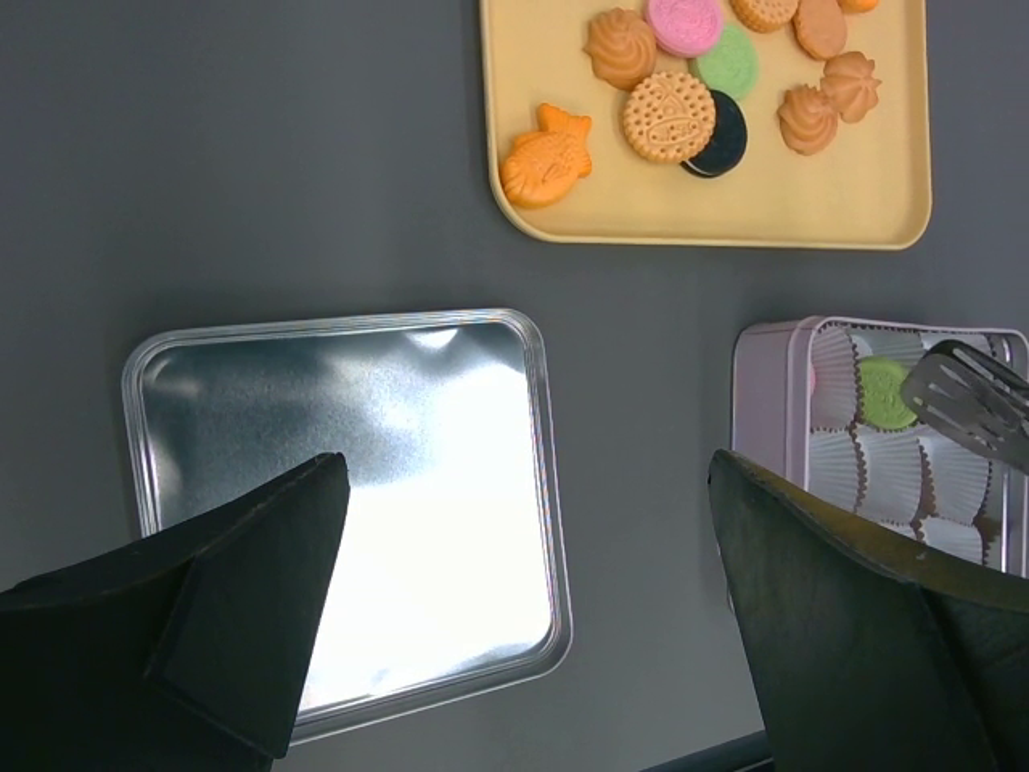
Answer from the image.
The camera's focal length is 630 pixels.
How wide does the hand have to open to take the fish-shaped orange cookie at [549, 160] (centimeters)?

For the fish-shaped orange cookie at [549, 160], the width is 4.1 cm.

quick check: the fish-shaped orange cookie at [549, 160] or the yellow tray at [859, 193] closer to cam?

Between the fish-shaped orange cookie at [549, 160] and the yellow tray at [859, 193], the lens is nearest to the fish-shaped orange cookie.

